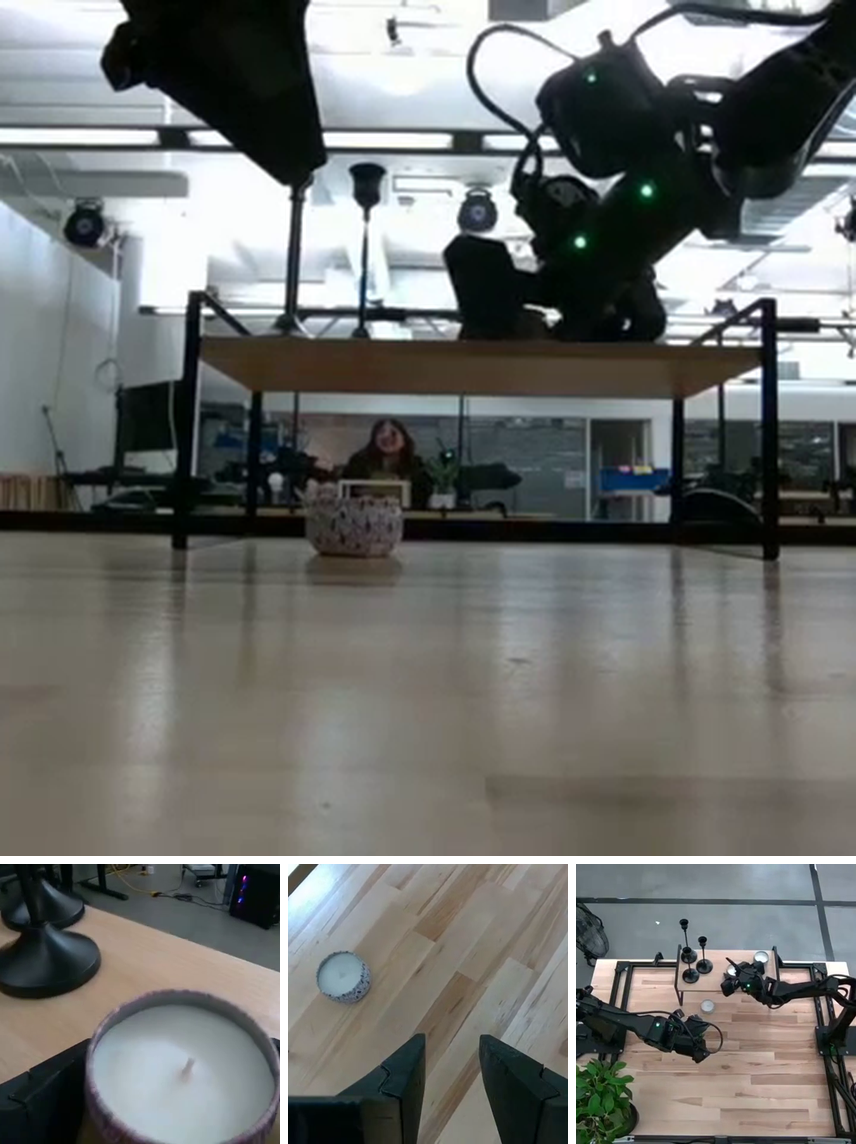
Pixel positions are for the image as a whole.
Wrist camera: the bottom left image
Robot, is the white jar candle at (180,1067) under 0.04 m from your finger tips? Yes.
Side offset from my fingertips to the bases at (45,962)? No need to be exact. 8 cm to the left, more or less.
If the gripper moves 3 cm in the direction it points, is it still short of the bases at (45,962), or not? Yes.
